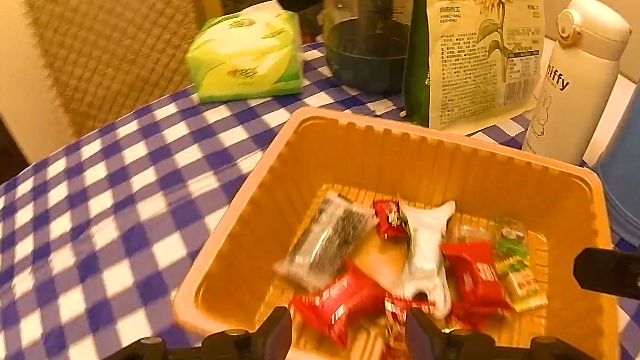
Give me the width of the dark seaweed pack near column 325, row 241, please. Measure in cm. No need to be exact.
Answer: ~4 cm
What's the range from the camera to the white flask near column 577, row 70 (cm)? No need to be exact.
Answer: ~27 cm
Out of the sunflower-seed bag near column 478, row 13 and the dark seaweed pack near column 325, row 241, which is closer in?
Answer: the dark seaweed pack
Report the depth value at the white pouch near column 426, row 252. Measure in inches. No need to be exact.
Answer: ~11 in
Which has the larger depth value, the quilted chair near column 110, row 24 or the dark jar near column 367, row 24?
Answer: the quilted chair
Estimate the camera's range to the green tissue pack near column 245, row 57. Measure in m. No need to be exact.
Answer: ~0.40 m
